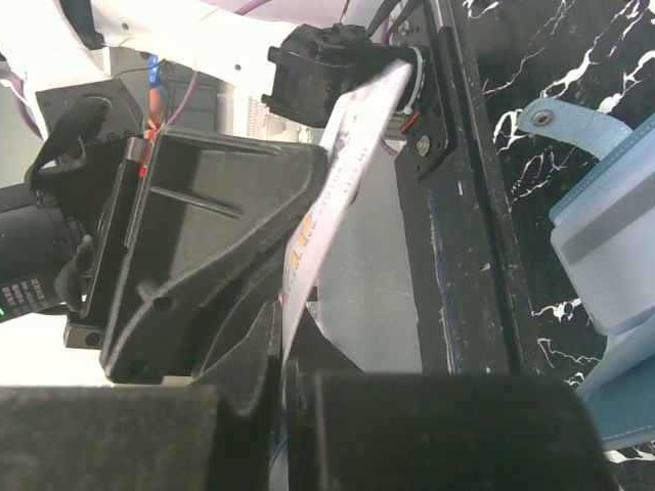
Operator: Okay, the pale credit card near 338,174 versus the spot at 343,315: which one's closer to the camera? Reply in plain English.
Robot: The pale credit card near 338,174.
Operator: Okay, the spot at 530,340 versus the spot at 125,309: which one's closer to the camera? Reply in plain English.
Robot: The spot at 125,309.
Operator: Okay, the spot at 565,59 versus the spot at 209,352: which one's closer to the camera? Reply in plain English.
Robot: The spot at 209,352.
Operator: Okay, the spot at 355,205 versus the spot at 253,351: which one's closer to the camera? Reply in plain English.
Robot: The spot at 253,351.
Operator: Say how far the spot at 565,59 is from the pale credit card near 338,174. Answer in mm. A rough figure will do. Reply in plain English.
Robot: 229 millimeters or so.
